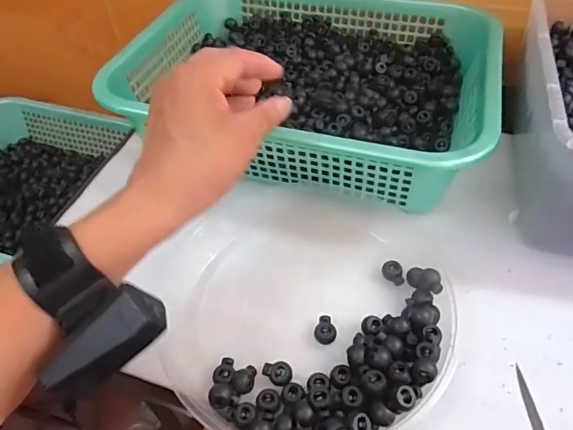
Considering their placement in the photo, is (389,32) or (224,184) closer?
(224,184)

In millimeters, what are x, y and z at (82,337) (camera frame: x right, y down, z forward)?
(-112, 67, 258)

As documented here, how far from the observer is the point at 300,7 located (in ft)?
1.96

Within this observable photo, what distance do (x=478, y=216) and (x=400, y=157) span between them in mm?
130

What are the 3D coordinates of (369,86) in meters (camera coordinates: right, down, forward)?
(0.096, -0.148, 0.530)

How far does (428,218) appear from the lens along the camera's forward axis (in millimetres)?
459

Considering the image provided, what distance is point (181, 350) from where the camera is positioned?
1.218 ft

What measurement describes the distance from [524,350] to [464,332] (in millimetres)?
45

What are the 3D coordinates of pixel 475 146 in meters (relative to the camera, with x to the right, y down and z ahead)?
(0.151, -0.055, 0.368)

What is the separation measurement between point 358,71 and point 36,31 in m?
0.91

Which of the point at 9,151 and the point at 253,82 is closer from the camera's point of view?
the point at 253,82

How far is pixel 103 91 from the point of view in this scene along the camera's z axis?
0.46 meters

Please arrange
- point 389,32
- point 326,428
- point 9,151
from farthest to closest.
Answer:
point 9,151, point 389,32, point 326,428

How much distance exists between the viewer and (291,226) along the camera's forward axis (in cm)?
46.6

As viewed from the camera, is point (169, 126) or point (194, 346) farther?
point (194, 346)

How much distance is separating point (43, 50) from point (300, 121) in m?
0.93

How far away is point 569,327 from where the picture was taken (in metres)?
0.38

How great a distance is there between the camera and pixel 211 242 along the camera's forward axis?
447 millimetres

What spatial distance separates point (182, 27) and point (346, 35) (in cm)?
20.9

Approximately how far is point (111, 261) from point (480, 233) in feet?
1.11

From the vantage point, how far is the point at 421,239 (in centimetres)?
44.3

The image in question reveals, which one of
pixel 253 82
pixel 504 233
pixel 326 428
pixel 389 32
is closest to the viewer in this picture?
pixel 326 428

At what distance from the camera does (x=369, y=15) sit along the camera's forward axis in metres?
0.58
